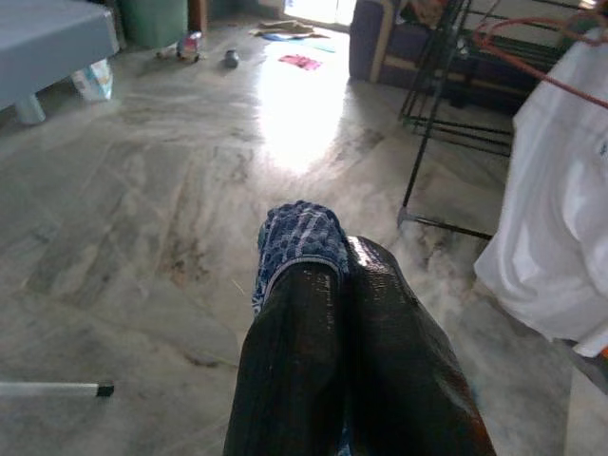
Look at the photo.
Please verify whether the lens is less than 170 centimeters from the spot at x=578, y=52. -> Yep
Please verify whether the lens is less than 200 centimeters from the spot at x=123, y=182. -> Yep
Please verify whether the lens is less than 40 centimeters from the spot at x=66, y=441. -> Nope
